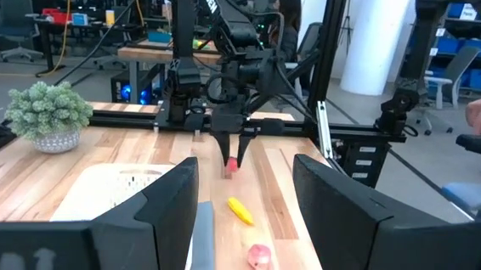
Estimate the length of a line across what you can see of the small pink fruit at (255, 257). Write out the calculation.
Real size ≈ 2.9 cm
Endpoints: (247, 257), (270, 257)
Size in pixels = 270 - 247 = 23 px
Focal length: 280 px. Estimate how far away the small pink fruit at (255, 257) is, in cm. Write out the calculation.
Depth = focal length × real size / size in pixels = 280 × 2.9 / 23 = 35.3 cm
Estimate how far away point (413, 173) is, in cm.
237.8
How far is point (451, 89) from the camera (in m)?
3.45
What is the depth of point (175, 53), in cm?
67.4
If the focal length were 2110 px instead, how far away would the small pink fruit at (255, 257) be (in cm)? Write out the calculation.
Depth = focal length × real size / size in pixels = 2110 × 2.9 / 23 = 266.0 cm
